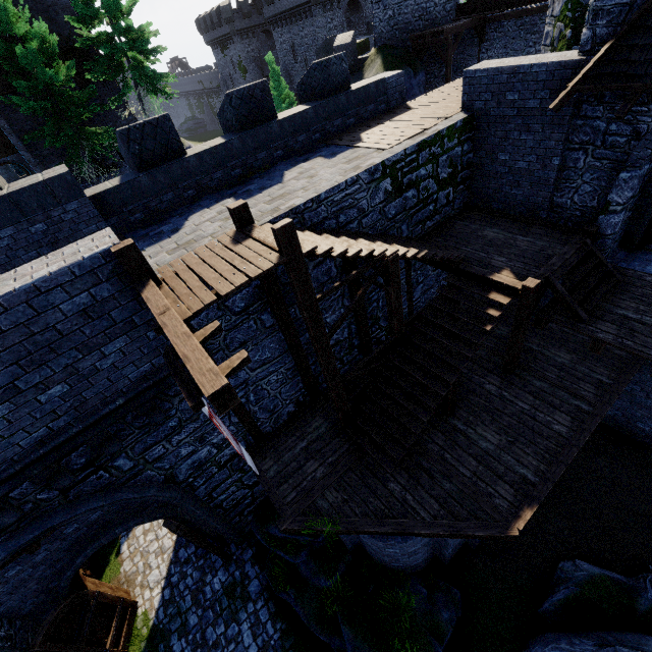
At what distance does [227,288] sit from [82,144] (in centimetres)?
2373

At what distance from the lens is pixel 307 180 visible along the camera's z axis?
833 cm

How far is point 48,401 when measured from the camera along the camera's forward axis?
17.9ft

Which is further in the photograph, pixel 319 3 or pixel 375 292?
pixel 319 3

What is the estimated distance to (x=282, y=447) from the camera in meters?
9.68

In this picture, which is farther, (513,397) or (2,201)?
(513,397)

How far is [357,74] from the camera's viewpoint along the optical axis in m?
23.8

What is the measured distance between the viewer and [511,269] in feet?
27.8

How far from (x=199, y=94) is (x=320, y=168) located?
8584 cm

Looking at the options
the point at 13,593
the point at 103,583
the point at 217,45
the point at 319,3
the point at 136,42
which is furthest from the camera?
the point at 217,45

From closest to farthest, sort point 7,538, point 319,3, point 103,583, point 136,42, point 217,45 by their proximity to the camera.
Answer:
point 7,538 → point 103,583 → point 136,42 → point 319,3 → point 217,45

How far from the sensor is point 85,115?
69.6ft

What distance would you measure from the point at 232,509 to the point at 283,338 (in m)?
6.35

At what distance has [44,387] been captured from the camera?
5.32 m

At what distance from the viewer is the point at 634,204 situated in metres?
8.46

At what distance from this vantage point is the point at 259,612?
33.0 feet

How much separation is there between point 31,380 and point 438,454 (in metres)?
8.72

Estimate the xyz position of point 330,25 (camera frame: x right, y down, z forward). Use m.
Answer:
(0.50, -32.79, 35.62)

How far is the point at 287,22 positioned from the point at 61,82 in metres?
31.0

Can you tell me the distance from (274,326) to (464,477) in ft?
19.7

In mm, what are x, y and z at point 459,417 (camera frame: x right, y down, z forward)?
(3772, 2567, 9180)

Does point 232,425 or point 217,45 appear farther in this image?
point 217,45

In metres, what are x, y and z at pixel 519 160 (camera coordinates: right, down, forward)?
(5.53, -4.74, 9.34)
